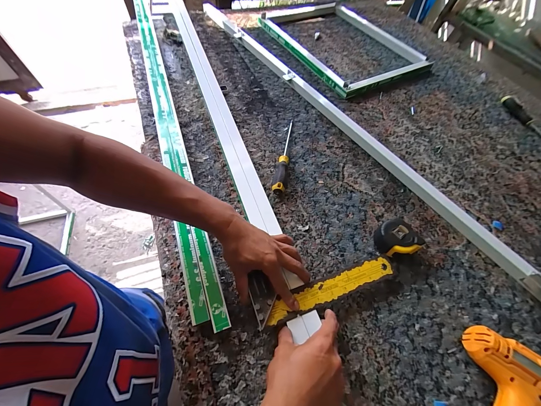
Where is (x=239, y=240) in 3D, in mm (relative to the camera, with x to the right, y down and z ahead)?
(-46, 55, 333)

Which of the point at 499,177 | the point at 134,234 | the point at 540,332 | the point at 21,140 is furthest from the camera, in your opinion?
the point at 134,234

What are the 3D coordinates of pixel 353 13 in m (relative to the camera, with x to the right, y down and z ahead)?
(0.385, -0.882, 1.066)

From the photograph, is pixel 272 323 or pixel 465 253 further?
pixel 465 253

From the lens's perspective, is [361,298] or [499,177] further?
[499,177]

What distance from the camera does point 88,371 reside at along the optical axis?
0.217 m

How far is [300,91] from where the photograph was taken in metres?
0.702

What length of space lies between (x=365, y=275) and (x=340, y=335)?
0.340ft

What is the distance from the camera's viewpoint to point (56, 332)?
194 mm

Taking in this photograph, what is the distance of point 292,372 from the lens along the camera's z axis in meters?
0.254

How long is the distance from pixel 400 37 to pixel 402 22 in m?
0.134

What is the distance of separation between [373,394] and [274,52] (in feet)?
3.175

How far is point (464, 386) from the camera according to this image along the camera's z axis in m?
0.338

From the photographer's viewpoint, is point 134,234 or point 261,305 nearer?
point 261,305

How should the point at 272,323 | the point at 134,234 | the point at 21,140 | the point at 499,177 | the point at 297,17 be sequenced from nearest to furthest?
the point at 21,140, the point at 272,323, the point at 499,177, the point at 297,17, the point at 134,234

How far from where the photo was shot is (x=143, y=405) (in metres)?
0.273

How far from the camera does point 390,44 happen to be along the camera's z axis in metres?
0.932

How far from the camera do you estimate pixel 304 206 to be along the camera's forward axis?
483mm

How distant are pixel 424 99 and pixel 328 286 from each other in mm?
705

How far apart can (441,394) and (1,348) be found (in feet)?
1.648

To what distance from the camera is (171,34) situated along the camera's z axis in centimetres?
81.3

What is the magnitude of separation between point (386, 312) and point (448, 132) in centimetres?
56.1

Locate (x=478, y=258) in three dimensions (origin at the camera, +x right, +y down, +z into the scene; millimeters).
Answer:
(408, 109, 448)
